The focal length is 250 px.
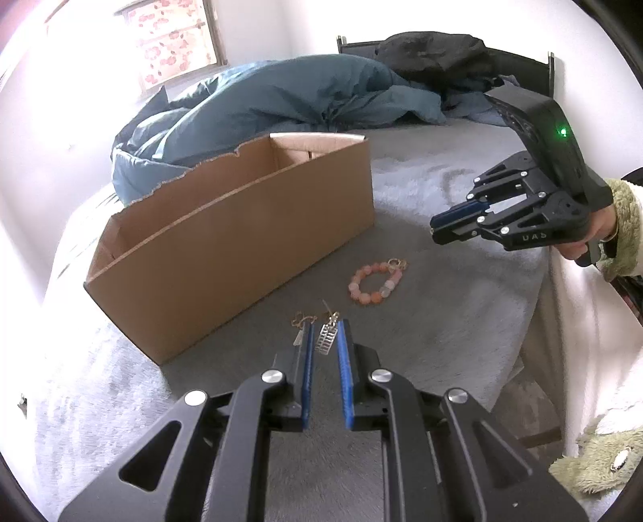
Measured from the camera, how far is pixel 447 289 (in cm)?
20.6

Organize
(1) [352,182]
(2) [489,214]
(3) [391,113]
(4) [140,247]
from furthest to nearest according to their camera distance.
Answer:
(3) [391,113] > (1) [352,182] > (2) [489,214] > (4) [140,247]

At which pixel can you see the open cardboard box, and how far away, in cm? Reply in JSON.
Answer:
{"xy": [225, 241], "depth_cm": 18.6}

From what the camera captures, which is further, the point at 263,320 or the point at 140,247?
the point at 263,320

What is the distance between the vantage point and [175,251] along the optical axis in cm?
16.1

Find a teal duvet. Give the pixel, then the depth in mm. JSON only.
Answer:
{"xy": [281, 105], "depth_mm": 535}

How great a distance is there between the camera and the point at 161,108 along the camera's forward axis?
0.659 meters

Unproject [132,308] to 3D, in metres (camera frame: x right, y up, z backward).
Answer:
(-0.152, -0.030, -0.154)

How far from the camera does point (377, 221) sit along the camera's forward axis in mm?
310

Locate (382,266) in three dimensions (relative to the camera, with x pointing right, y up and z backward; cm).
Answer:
(6.1, 0.5, -24.4)

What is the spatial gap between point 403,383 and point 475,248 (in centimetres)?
22.1

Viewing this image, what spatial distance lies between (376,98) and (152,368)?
932 millimetres

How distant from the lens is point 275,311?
22.7 centimetres

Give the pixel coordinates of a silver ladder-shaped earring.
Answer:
(326, 341)

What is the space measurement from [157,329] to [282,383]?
16.5 centimetres

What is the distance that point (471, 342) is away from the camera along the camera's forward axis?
0.164 m

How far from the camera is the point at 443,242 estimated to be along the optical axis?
207 mm

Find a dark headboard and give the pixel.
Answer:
(518, 68)

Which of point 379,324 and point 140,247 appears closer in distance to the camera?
point 140,247

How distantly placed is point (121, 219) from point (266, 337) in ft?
0.953

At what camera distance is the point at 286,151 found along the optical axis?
1.177 ft
